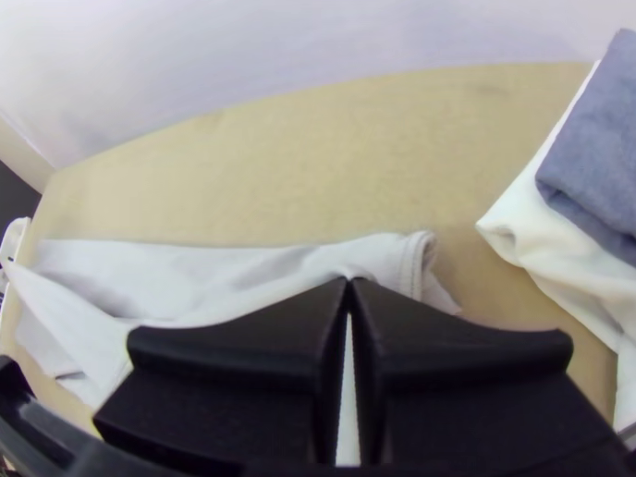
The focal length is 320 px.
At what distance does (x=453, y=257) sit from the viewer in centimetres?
17.8

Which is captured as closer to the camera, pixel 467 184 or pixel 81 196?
pixel 467 184

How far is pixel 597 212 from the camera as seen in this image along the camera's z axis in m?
0.109

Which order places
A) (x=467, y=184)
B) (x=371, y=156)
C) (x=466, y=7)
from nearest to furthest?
(x=467, y=184) → (x=371, y=156) → (x=466, y=7)

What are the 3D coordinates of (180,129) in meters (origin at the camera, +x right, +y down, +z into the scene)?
(-0.178, -0.132, 0.360)

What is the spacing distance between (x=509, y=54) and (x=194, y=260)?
0.420m

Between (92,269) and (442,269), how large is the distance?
323 millimetres

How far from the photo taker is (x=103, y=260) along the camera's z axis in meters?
0.269

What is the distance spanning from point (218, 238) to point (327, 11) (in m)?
0.289

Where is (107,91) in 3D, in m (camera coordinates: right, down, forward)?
(-0.428, -0.271, 0.478)

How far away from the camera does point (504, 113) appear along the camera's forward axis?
203mm

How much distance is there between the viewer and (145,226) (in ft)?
0.990

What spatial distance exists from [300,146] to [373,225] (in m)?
0.104

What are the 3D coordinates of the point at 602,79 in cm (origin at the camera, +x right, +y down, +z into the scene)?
(16.5, -8.8, 11.1)

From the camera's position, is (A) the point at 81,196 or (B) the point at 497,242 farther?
(A) the point at 81,196

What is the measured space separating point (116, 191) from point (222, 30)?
260mm

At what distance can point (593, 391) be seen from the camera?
4.32 inches

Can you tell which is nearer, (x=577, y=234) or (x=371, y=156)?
(x=577, y=234)

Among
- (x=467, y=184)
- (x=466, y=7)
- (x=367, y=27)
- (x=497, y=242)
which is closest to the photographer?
(x=497, y=242)

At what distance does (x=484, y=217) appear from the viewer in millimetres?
151

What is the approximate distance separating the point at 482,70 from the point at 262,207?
0.230 meters

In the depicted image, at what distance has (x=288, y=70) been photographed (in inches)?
15.72

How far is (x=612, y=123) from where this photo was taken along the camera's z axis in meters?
0.106
